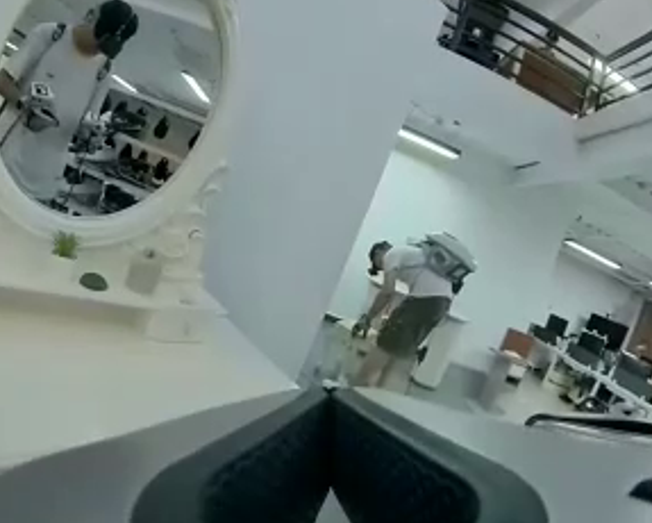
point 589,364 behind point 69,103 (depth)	399.9 centimeters
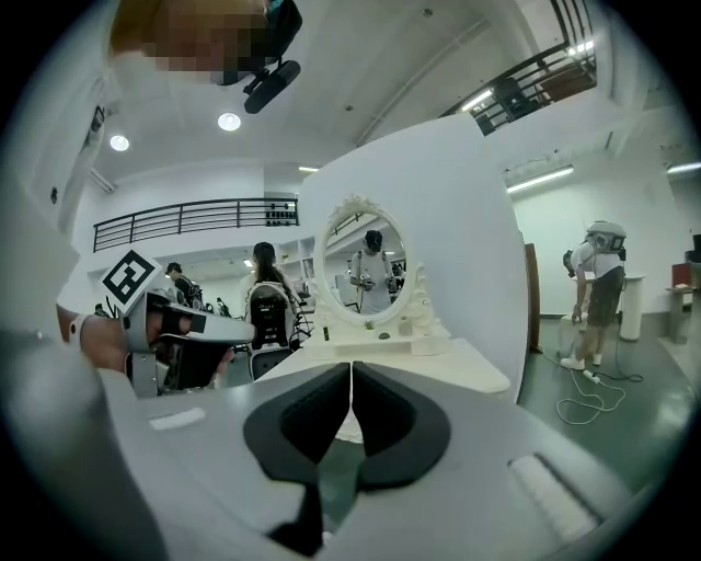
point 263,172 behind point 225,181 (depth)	62.0 centimeters
